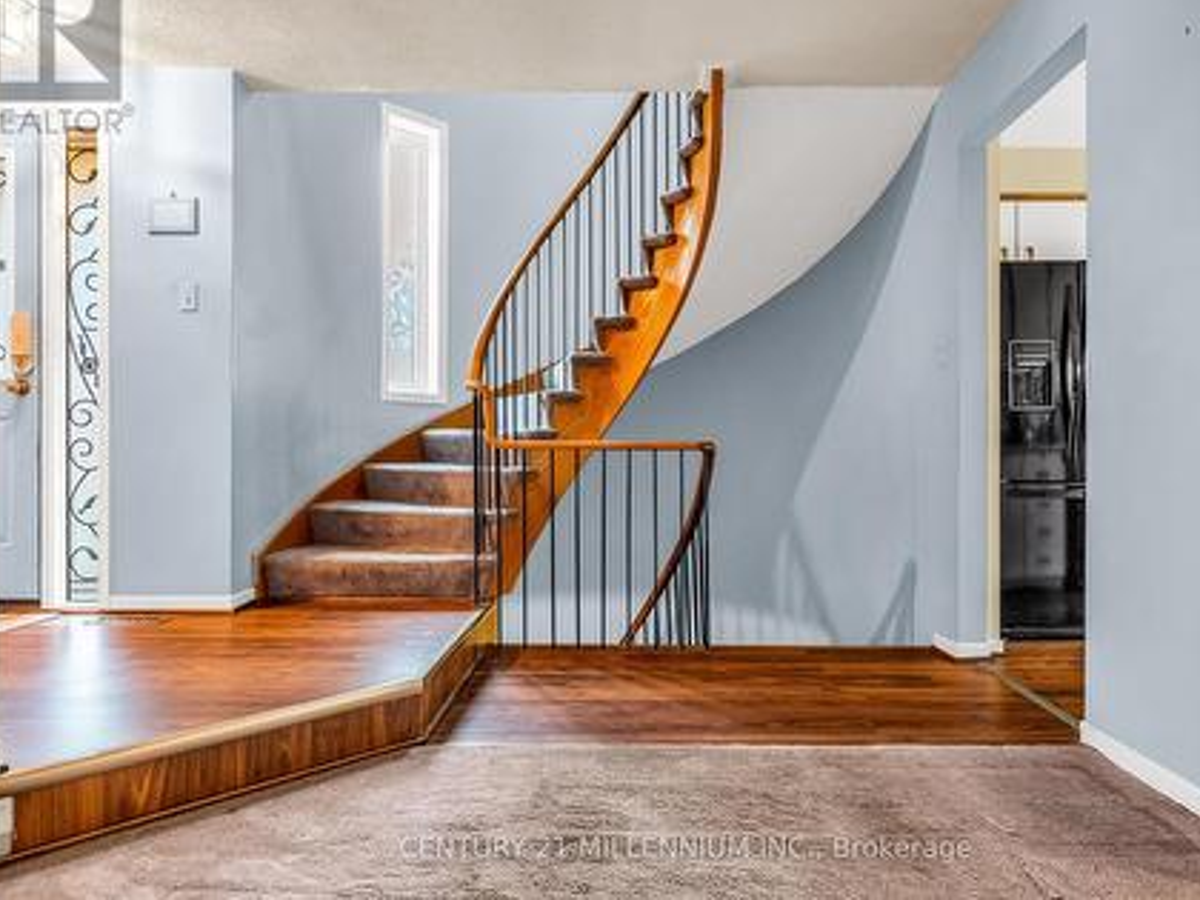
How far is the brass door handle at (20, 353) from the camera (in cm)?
449.2
